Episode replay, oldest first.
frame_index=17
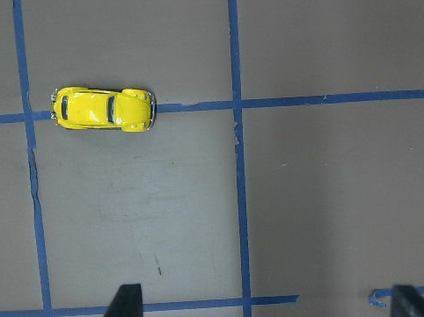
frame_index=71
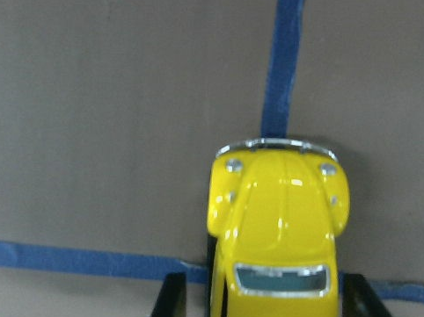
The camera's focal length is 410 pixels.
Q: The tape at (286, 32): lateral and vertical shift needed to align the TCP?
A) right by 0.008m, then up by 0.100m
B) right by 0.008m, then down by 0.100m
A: A
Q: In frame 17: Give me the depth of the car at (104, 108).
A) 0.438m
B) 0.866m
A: A
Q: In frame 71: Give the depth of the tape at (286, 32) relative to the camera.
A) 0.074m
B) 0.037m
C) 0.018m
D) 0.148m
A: D
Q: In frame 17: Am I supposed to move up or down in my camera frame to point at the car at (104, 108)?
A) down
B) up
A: B
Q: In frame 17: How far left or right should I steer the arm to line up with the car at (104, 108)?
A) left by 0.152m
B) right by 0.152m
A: A
